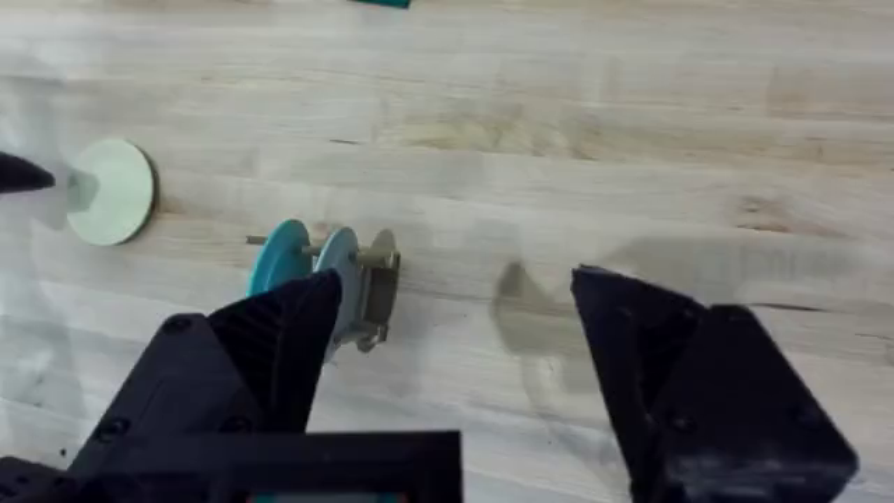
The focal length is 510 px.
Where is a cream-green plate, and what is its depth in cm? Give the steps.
Location: (109, 182)
Edge pixels: (111, 139), (111, 243)
Span in the image = 243 - 139 = 104 px
Real span: about 11.6 cm
Distance = focal length * real span / span in the image = 510 * 11.6 / 104 = 56.9 cm
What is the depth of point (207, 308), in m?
0.520
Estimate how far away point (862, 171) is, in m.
0.389
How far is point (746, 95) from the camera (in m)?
0.412
